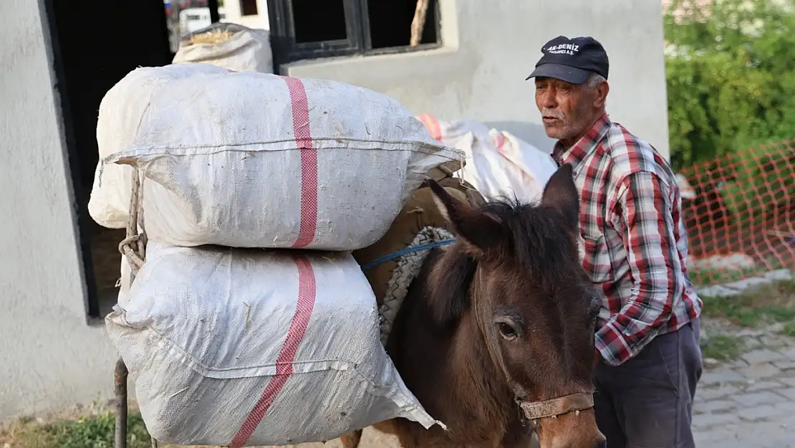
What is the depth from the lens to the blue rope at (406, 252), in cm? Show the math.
Edge pixels: (360, 267), (452, 238)
Actual span across the line of sight ≈ 35.8 cm
Span in pixels = √((452 - 360)² + (267 - 238)²) = 96 px
Focal length ≈ 690 px
Distance from the camera = focal length × actual span / span in pixels = 690 × 35.8 / 96 = 257.3 cm
